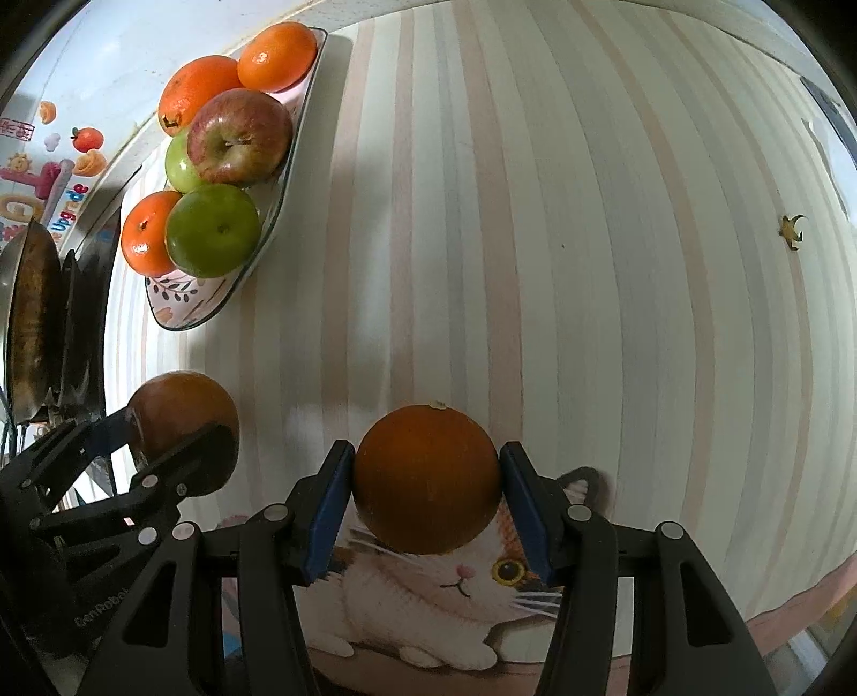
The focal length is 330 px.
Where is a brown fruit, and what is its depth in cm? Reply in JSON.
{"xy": [427, 467], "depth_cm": 9.3}
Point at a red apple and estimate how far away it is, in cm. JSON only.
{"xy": [239, 136], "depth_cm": 12.0}
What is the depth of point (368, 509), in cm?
9.7
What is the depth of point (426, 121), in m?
0.147
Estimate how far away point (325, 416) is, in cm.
16.1
